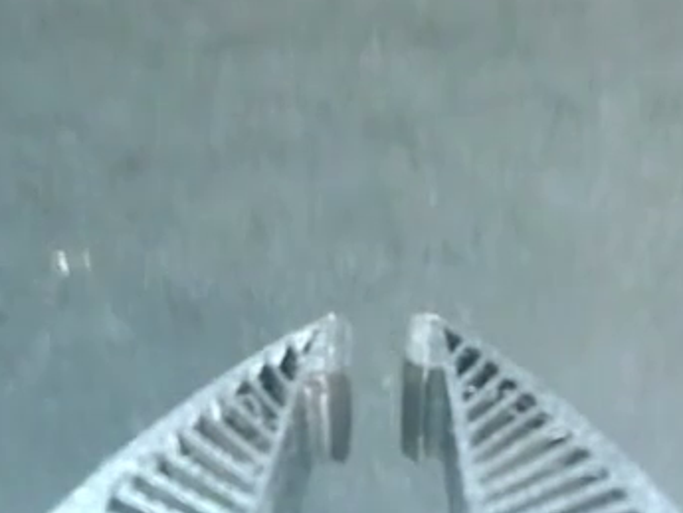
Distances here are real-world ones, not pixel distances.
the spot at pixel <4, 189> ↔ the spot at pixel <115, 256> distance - 30 millimeters
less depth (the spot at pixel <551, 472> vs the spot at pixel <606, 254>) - the spot at pixel <551, 472>
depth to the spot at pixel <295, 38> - 211 millimeters
